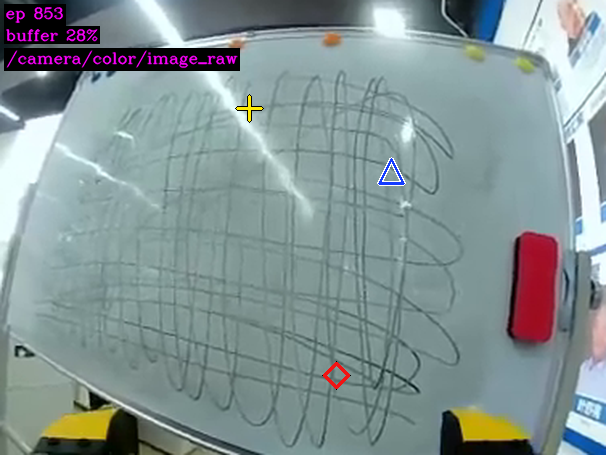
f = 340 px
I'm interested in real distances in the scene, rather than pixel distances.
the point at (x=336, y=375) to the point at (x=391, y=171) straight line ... 23 centimeters
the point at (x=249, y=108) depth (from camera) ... 44 centimeters
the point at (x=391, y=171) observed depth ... 37 centimeters
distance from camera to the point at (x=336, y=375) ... 32 centimeters
